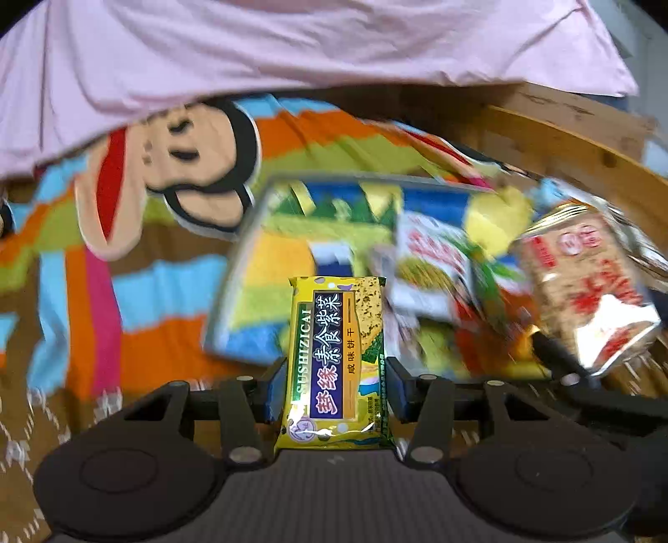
viewer distance to pixel 216,243 (cm) = 34.5
pixel 294,181 → pixel 354,323 length (cm) = 29.8
pixel 131,275-pixel 294,181 closer to camera = pixel 131,275
pixel 454,120 depth beyond pixel 354,323 (cm) = 44.4
